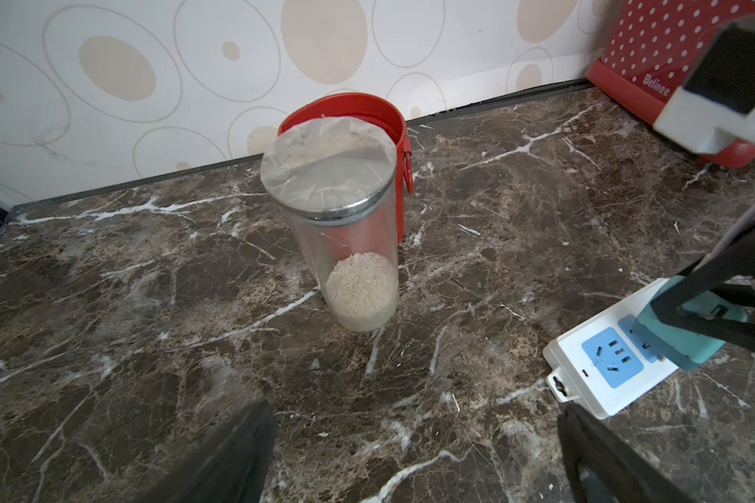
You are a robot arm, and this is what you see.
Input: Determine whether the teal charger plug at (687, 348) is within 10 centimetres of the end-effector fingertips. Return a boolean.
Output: False
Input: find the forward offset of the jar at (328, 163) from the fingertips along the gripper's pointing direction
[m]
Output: 0.089 metres
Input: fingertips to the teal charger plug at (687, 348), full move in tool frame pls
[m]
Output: Right 0.175 metres, then down 0.047 metres, then forward 0.078 metres
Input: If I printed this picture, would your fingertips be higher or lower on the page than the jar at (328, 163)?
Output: Lower
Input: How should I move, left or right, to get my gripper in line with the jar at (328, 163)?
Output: Left
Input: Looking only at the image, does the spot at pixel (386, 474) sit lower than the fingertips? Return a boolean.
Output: True
